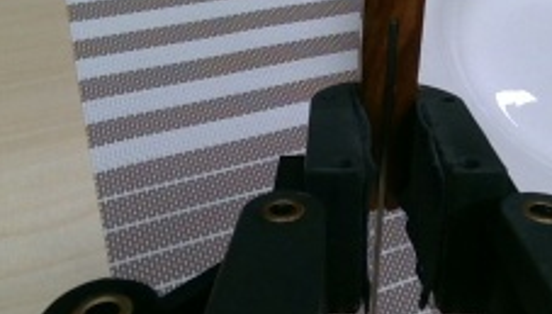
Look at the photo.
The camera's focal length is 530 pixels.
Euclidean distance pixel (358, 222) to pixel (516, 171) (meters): 0.142
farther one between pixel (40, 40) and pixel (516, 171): pixel (40, 40)
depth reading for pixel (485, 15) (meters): 0.253
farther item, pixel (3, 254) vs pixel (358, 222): pixel (3, 254)
